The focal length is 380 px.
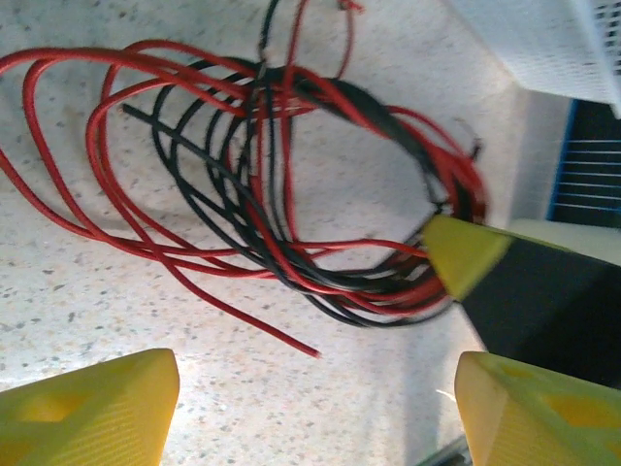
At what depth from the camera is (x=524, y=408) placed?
64 millimetres

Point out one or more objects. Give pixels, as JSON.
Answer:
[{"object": "cables", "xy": [291, 82]}]

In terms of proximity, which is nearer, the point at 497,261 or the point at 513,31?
the point at 497,261

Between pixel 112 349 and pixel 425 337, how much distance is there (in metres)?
0.297

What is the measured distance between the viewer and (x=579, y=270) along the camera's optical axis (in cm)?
14.6

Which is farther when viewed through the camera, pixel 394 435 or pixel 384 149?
pixel 394 435

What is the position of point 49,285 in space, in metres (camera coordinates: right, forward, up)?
(-0.104, 0.150, -0.021)

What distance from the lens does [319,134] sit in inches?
9.34

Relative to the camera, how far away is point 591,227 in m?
0.438

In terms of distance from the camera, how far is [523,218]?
1.729 feet

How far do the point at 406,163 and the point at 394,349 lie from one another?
0.165 metres

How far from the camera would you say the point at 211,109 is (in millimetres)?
184

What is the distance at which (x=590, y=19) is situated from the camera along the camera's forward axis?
23.4 cm

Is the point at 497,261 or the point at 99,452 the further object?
the point at 497,261

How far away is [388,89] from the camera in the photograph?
27.7 cm

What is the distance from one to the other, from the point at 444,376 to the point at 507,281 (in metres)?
0.315

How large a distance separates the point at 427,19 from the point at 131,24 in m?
0.233

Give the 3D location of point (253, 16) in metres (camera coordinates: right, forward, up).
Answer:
(-0.029, 0.192, 0.110)
